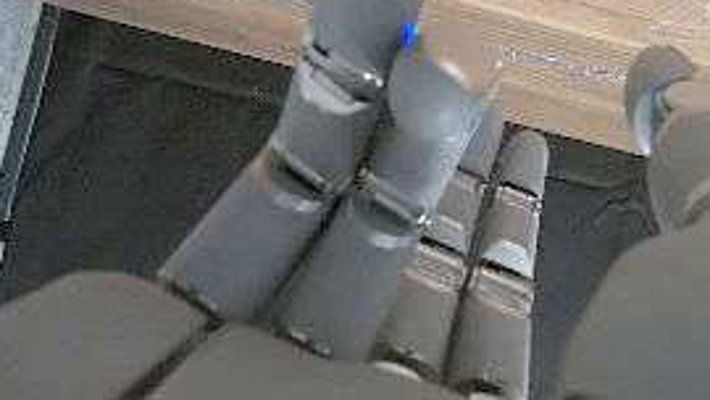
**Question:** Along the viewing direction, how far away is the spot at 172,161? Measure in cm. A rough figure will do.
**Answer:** Approx. 78 cm

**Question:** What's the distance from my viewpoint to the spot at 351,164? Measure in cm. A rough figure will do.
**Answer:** Approx. 11 cm

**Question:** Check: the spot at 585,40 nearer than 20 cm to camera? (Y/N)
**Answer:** N

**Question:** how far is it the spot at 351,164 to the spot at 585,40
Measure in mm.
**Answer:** Approx. 376 mm

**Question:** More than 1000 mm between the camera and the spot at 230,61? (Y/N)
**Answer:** N

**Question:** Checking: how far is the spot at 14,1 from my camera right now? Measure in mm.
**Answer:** Approx. 793 mm

